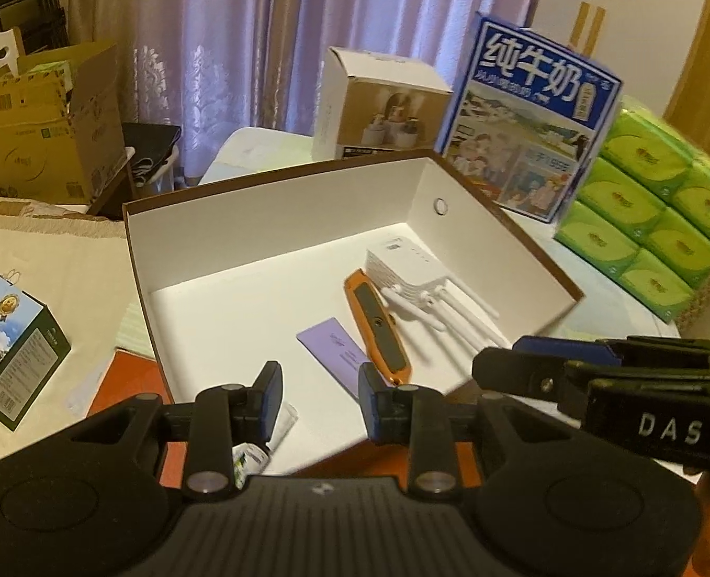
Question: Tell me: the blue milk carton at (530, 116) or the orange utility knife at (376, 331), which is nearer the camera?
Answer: orange utility knife

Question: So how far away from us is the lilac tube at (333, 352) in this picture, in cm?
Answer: 36.1

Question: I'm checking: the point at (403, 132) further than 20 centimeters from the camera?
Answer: yes

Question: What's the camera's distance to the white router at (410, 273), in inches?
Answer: 15.3

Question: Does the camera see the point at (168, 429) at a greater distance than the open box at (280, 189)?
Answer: no

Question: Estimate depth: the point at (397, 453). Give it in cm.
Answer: 31.4

